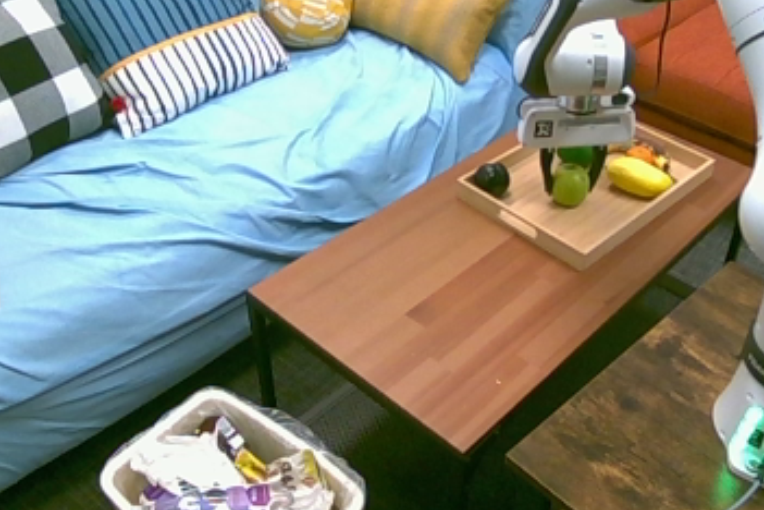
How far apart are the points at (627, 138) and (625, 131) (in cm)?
1.4
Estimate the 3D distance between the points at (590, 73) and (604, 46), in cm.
4.4
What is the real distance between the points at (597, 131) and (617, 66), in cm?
20.0
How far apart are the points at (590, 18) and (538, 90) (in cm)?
16.6
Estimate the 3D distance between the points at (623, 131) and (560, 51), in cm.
30.1
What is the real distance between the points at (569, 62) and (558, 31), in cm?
9.3
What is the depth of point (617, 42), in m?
1.295
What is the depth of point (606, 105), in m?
1.426
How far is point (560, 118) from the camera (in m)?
1.451
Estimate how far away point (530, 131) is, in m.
1.452
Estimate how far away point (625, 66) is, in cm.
128.9
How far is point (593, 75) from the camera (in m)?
1.288
